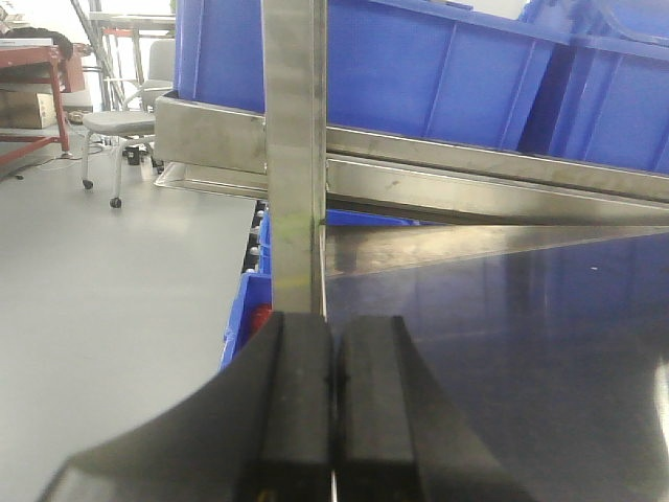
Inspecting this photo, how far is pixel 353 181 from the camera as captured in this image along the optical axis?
57.3 cm

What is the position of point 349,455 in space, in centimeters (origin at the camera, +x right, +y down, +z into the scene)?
(0.4, 3.2, 7.3)

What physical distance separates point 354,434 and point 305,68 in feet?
1.569

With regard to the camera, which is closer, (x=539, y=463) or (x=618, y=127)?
(x=539, y=463)

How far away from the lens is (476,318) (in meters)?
0.384

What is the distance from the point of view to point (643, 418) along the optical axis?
12.31 inches

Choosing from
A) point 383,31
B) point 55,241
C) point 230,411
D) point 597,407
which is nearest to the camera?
point 230,411

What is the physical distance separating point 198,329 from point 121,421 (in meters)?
0.485

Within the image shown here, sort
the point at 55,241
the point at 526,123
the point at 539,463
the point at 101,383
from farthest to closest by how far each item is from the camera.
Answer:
the point at 55,241 > the point at 101,383 > the point at 526,123 > the point at 539,463

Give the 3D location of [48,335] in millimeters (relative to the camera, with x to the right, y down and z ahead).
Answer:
(-949, 370, 1805)

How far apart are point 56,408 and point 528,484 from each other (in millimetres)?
1525

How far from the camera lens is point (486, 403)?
0.310 metres

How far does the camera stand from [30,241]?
2617mm

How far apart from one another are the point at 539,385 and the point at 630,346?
0.100m

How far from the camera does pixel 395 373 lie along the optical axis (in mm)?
91

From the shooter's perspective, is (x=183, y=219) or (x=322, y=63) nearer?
(x=322, y=63)

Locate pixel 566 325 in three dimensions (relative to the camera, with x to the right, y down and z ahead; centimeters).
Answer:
(18.1, 7.2, 38.6)

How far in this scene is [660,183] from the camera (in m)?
0.642

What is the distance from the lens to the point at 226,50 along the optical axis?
0.589m

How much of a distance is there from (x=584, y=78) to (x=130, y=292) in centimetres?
190.2

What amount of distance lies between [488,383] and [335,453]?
263 millimetres

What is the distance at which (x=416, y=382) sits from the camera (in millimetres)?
90

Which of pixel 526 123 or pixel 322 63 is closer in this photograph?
pixel 322 63
